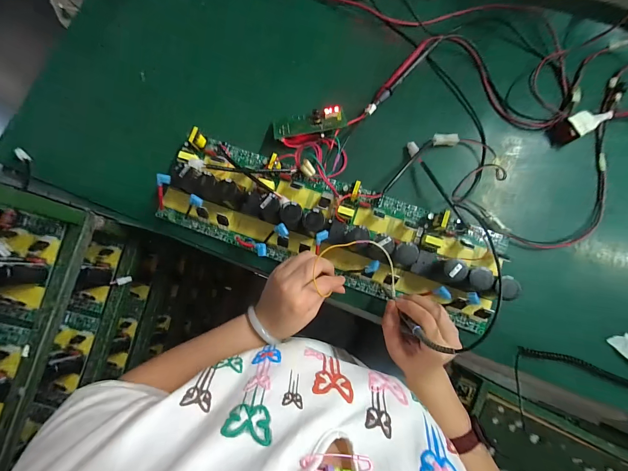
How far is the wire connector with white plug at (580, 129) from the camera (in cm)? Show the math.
Endpoints: (549, 142), (612, 111)
Actual size ~ 10.1 cm
Apparent size = sqrt((612 - 549)**2 + (142 - 111)**2) = 70 px
Focal length ~ 290 px
Depth = focal length * actual size / apparent size = 290 * 10.1 / 70 = 41.8 cm
